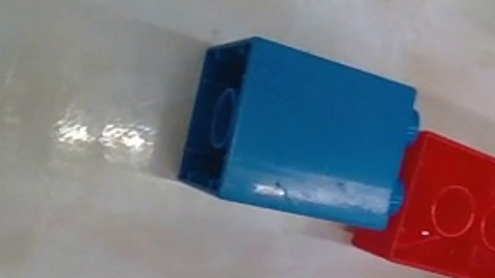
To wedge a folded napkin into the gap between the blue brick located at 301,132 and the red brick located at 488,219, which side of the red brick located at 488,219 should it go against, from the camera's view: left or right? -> Left.
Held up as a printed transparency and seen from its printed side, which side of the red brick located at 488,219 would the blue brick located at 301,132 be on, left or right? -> Left.
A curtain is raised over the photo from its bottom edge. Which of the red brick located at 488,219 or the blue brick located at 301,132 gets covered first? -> The red brick.
